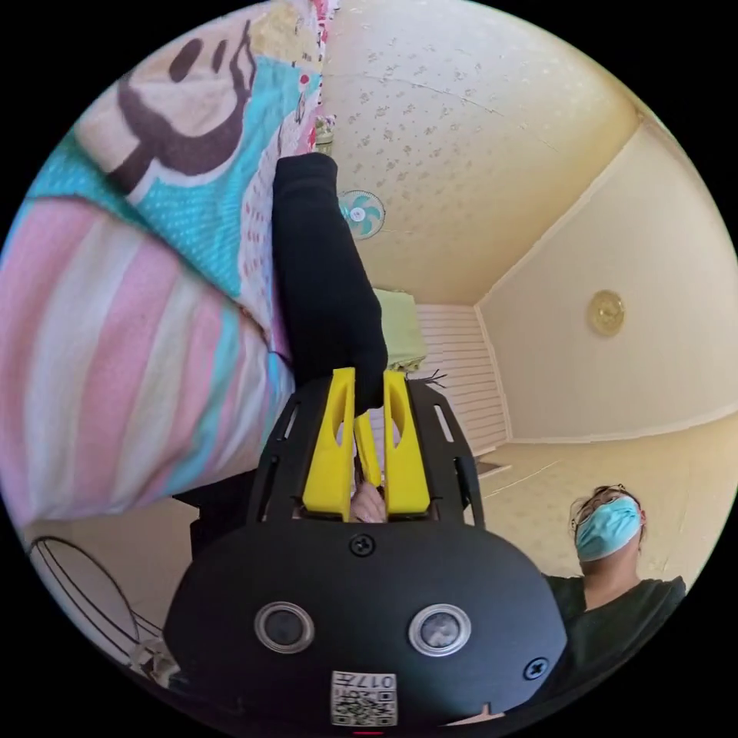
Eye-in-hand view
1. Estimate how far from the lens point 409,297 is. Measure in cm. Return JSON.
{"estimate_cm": 276.4}
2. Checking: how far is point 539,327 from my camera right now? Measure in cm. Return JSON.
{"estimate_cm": 207.4}
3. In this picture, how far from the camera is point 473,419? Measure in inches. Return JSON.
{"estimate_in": 105.4}
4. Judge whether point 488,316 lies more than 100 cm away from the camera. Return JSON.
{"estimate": true}
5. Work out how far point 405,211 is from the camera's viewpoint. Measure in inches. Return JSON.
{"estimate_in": 61.3}
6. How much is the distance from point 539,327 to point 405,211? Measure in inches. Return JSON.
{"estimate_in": 77.7}
